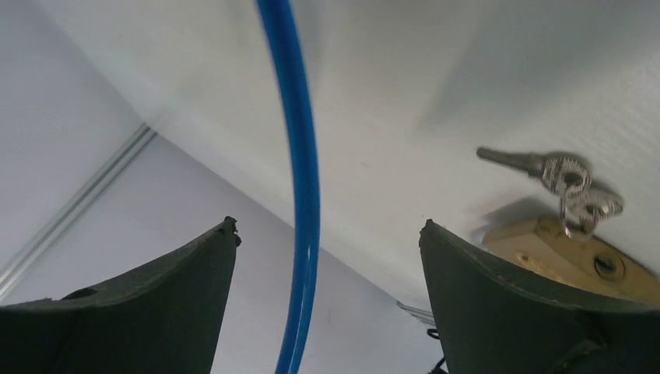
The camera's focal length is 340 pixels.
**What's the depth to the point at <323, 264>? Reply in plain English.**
The estimated depth of the point at <323, 264> from the camera is 80.2cm.

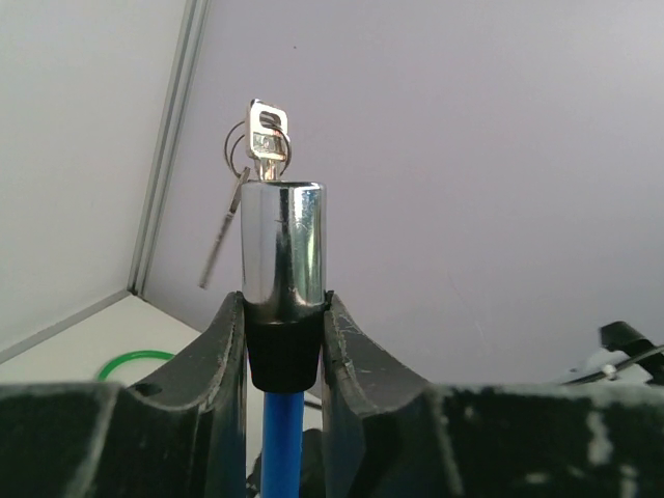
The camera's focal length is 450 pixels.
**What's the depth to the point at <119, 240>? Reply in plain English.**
The estimated depth of the point at <119, 240> from the camera is 83.6cm.

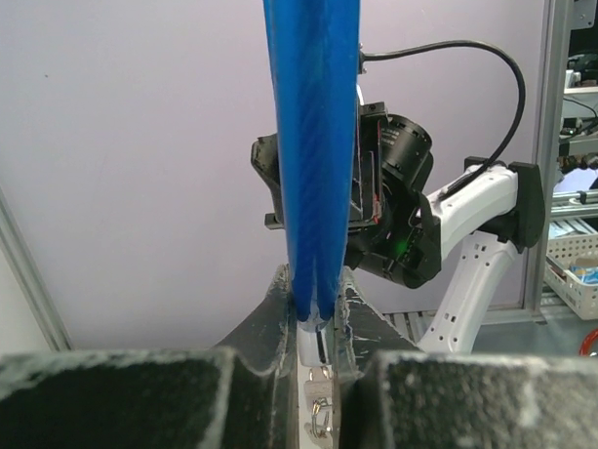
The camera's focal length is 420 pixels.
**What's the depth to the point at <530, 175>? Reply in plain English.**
The estimated depth of the point at <530, 175> from the camera is 49.7cm.

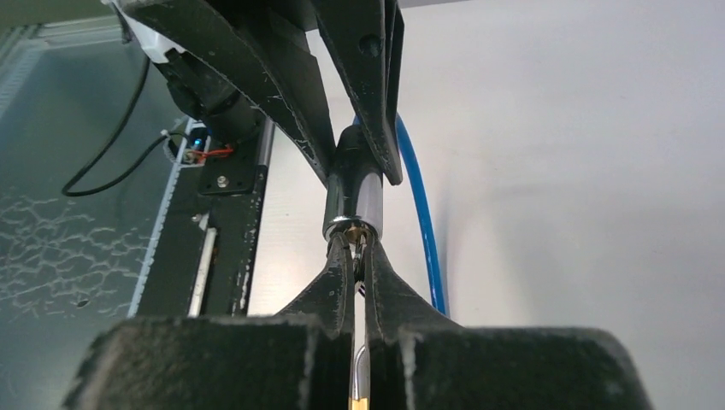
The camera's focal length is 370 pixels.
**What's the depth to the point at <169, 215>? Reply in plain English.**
The estimated depth of the point at <169, 215> from the camera is 44.6cm.

